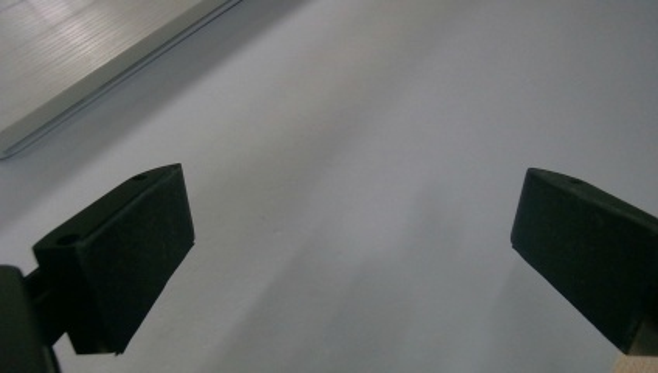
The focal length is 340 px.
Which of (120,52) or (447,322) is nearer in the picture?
(447,322)

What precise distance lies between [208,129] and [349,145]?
76mm

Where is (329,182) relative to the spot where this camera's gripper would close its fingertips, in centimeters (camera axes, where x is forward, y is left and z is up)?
(4.8, 0.4, -0.3)

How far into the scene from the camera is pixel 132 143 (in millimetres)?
178

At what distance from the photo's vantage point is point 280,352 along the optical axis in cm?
12.0

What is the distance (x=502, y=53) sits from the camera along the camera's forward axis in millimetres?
193

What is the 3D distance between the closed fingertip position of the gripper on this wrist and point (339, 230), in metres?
0.04

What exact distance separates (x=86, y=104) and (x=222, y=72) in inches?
3.16

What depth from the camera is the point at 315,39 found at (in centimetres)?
21.2

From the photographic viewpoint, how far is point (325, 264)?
0.14 meters

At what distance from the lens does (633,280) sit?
59 mm

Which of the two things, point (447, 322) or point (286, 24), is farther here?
point (286, 24)

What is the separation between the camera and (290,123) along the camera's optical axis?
0.18 meters

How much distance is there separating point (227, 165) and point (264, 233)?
1.70 inches

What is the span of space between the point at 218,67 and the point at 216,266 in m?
0.13

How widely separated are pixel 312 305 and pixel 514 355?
7.2 centimetres

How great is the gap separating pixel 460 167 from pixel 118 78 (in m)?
0.20

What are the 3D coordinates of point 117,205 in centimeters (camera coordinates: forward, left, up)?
(7.1, 4.5, -0.4)

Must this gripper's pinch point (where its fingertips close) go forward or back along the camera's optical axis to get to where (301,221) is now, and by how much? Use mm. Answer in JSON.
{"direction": "forward", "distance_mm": 39}

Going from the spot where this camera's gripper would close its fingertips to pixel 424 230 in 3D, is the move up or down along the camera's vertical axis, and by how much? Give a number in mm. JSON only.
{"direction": "down", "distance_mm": 23}

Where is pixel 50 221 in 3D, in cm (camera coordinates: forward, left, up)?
(15.7, 13.1, -1.6)

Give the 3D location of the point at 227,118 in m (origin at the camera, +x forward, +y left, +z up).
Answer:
(0.182, 0.055, 0.037)

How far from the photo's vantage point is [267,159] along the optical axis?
6.53 inches

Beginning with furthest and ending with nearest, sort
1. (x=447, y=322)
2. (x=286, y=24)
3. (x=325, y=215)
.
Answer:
(x=286, y=24), (x=325, y=215), (x=447, y=322)

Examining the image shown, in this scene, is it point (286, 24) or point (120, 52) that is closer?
point (120, 52)

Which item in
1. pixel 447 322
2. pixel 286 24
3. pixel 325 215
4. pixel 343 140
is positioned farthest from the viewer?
pixel 286 24

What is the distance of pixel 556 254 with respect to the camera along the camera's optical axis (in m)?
0.07
